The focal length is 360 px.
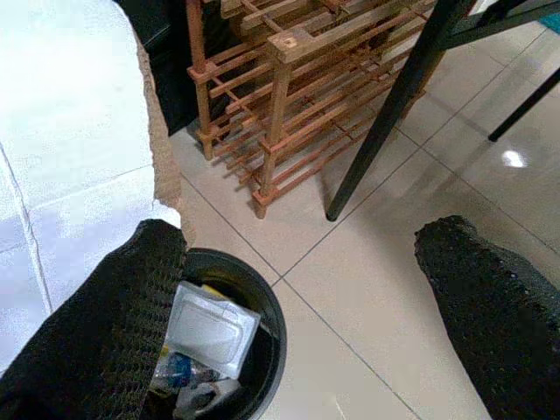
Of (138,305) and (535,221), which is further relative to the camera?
(535,221)

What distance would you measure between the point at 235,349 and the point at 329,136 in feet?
1.831

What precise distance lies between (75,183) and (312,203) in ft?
2.109

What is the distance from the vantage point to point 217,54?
61.6 cm

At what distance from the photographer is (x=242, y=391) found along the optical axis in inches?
20.05

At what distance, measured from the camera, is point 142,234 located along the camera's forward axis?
0.085m

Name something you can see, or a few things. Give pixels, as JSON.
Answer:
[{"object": "clear plastic tray", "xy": [211, 328]}]

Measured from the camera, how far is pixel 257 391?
500 mm

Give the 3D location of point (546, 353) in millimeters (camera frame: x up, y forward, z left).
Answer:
(-26, 62, -46)

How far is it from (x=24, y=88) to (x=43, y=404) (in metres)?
0.193

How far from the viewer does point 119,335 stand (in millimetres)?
65

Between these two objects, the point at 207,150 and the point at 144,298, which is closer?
the point at 144,298

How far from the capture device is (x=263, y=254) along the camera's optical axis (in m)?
0.748

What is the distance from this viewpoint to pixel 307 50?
0.406m

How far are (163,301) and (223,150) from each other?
74.2 centimetres

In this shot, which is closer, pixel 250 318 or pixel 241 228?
pixel 250 318

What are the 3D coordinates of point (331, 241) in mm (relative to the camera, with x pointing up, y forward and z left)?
(-82, 780, -110)

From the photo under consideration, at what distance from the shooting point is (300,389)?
0.637 meters
